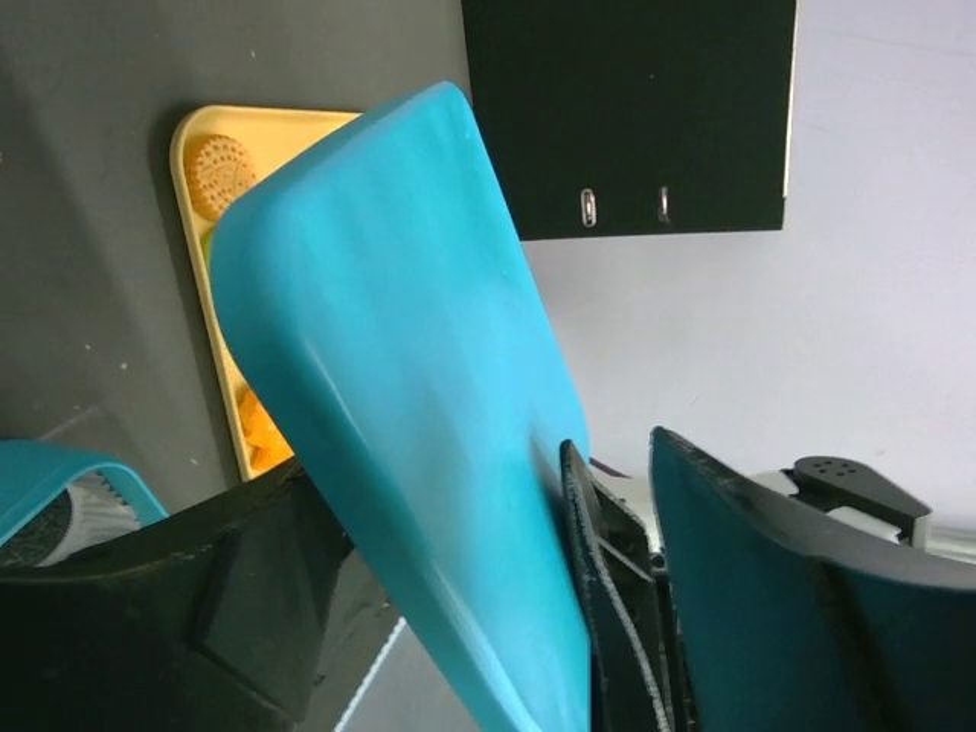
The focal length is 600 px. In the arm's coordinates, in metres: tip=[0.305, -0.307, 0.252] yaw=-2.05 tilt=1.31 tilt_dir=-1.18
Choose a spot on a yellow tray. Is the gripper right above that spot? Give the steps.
Yellow tray: pixel (272, 136)
Spot straight below the gripper: (478, 442)
Error right in the picture ≈ 0.159 m (as if seen from straight overhead; perspective puts the point's pixel left of the landing spot)
Error up in the picture ≈ 0.157 m
Picture right, in the arm's axes = (cos(yaw), sin(yaw)) = (cos(-2.05), sin(-2.05)) = (-0.461, -0.887)
Picture up, in the arm's axes = (-sin(yaw), cos(yaw)) = (0.887, -0.461)
Move = error right × picture right + error up × picture up = 0.159 × (-0.461, -0.887) + 0.157 × (0.887, -0.461) = (0.066, -0.213) m
Goal = tip + move = (0.305, -0.307) + (0.066, -0.213) = (0.371, -0.520) m
Distance to move = √(0.066² + (-0.213)²) = 0.223 m
Lined up (within 0.02 m)? 0.223 ≥ 0.02, so no
